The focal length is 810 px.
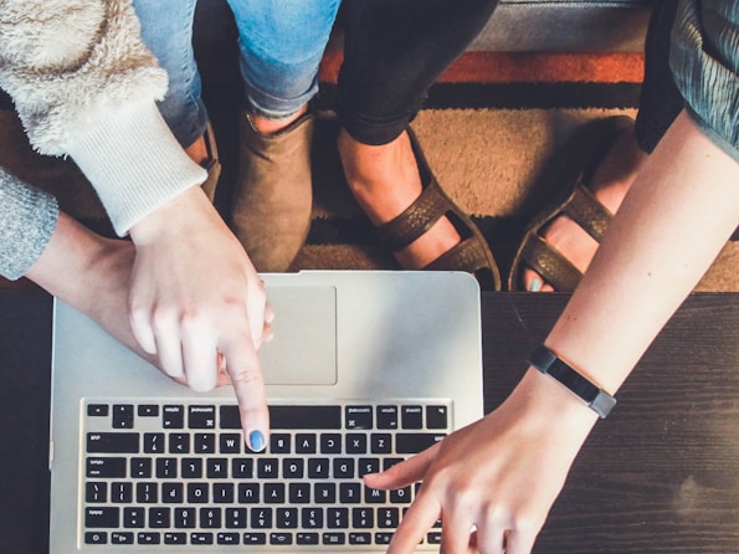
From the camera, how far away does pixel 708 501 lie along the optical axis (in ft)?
2.33

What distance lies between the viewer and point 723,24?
25.3 inches

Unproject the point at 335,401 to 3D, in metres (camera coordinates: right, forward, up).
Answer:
(-0.03, 0.67, -0.10)

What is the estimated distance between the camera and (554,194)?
50.8 inches

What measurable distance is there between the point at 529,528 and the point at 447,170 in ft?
2.47

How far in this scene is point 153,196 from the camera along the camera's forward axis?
0.59 meters

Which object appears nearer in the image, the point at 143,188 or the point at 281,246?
the point at 143,188

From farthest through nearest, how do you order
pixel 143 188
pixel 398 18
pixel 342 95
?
pixel 342 95, pixel 398 18, pixel 143 188

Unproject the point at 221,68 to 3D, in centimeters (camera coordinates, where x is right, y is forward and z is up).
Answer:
(-22, 119, 31)

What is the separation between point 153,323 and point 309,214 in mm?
595

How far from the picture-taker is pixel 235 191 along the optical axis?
3.66 ft

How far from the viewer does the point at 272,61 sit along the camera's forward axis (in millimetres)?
881

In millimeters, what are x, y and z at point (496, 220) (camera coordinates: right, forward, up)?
(189, 1279, 87)

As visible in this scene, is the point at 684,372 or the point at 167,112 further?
the point at 167,112

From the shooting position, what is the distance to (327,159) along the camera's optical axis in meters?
1.24

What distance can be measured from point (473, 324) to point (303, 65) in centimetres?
37

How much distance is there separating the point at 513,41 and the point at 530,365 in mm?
691

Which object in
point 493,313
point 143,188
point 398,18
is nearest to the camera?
point 143,188

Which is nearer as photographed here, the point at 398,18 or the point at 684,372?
the point at 684,372

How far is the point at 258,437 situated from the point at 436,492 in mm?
134

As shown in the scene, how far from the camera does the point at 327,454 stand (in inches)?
26.5

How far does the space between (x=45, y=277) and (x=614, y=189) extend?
0.87 meters

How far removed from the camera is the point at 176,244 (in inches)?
23.5
